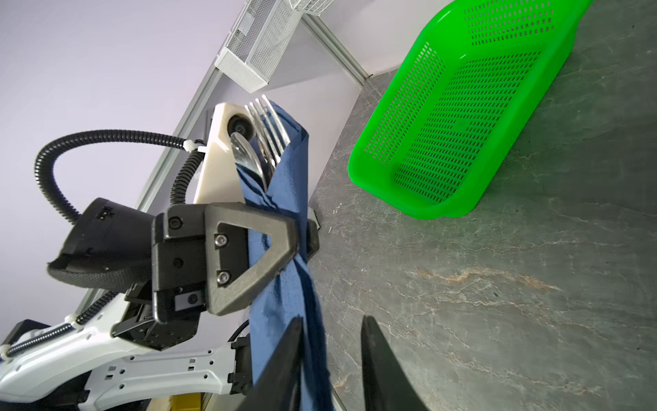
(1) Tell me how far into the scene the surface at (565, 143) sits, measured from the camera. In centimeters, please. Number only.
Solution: 30.4
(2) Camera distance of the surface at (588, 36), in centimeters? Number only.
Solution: 33.4
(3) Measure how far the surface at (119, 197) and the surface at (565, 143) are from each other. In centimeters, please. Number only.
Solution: 82.3
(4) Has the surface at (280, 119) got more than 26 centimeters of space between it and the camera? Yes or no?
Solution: no
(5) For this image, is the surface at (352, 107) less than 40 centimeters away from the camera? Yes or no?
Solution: no
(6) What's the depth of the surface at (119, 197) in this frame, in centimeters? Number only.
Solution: 52.2
